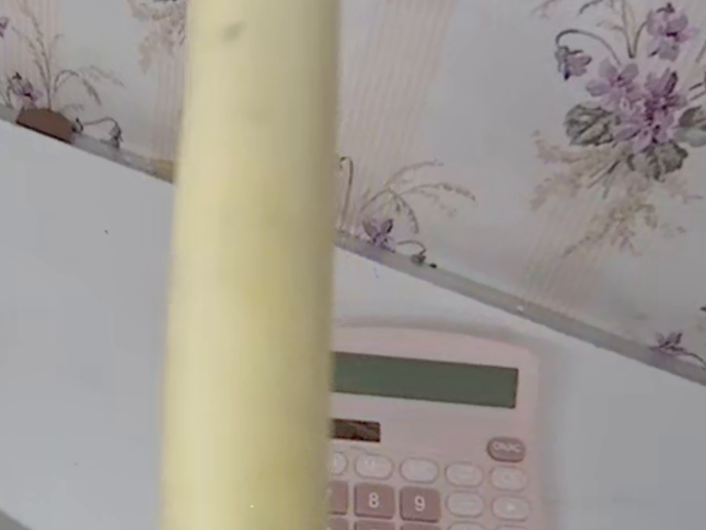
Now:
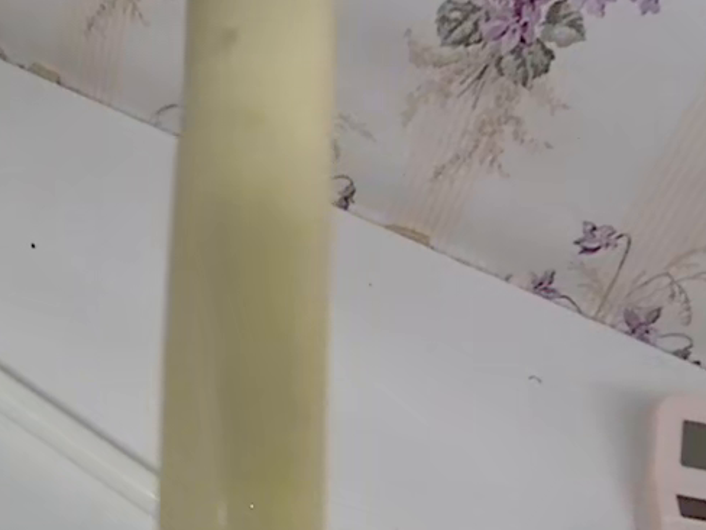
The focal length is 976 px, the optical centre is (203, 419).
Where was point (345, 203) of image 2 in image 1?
[115, 141]
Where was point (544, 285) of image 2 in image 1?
hidden
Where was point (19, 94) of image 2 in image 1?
out of view
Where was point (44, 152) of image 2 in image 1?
out of view
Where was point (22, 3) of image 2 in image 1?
out of view
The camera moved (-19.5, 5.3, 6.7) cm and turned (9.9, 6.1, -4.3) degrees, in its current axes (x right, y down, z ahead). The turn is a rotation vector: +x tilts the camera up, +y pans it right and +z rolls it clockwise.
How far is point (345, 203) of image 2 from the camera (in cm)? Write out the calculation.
Match in image 1: (115, 141)
Lens distortion: small, but non-square pixels can throw off triangulation
Estimated depth: about 56.0 cm
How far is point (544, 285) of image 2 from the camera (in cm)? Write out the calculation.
Match in image 1: hidden, so can't triangulate
Estimated depth: about 54.6 cm
